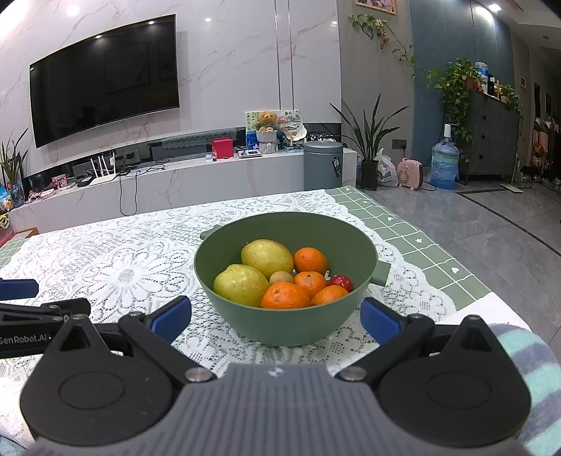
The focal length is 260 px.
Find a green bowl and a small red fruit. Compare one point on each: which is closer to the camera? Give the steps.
Green bowl: at (286, 326), depth ≈ 21.4 cm
Small red fruit: at (341, 281), depth ≈ 29.8 cm
Comparison: 21.4 < 29.8
Answer: green bowl
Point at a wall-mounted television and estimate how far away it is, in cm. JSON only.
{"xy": [105, 77], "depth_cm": 125.6}
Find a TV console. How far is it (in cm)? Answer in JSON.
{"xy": [175, 182], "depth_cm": 157.7}
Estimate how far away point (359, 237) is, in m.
0.31
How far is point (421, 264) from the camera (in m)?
0.38
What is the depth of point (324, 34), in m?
1.56
